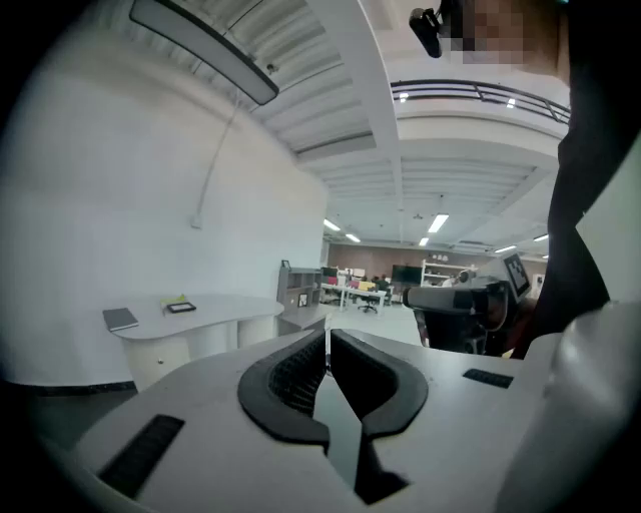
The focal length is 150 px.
Prompt: Is the point at (315, 123) at less than 0.6 meters from the camera?
Response: No

Prompt: Is the point at (335, 212) at less than 9 meters from the camera?
Response: Yes

Prompt: Is the point at (443, 273) at less than 2 meters from the camera?
Response: No

